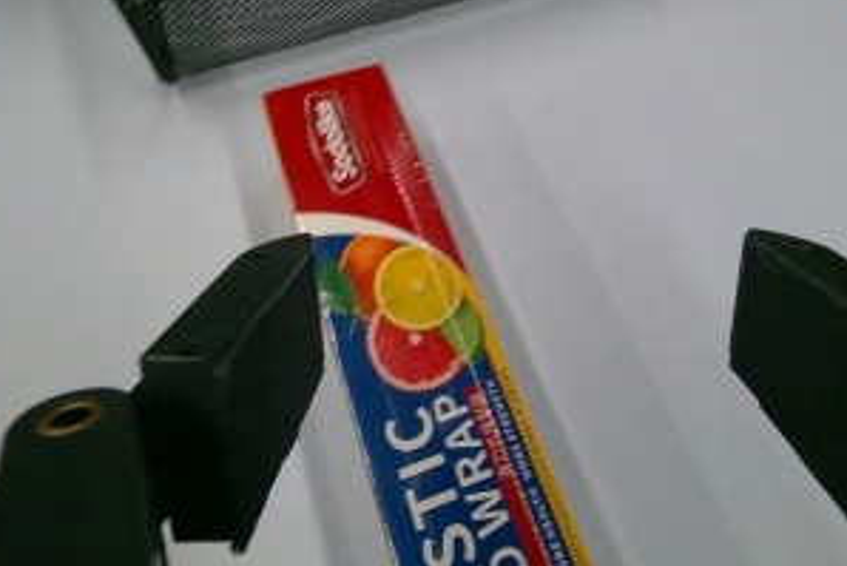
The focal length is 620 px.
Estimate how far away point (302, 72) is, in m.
0.328
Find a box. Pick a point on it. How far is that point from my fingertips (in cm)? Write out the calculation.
Where the fingertips would meet: pixel (522, 263), depth ≈ 11.2 cm
Box: pixel (467, 493), depth ≈ 17.5 cm
Forward = object depth - fingertip depth = 17.5 - 11.2 = 6.3 cm
Right of the fingertips ≈ -1.1 cm
Down from the fingertips ≈ 6.9 cm
Distance = √(forward² + right² + down²) = √(6.3² + (-1.1)² + 6.9²) = 9.4 cm
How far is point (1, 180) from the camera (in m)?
0.287
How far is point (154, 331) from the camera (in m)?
0.255
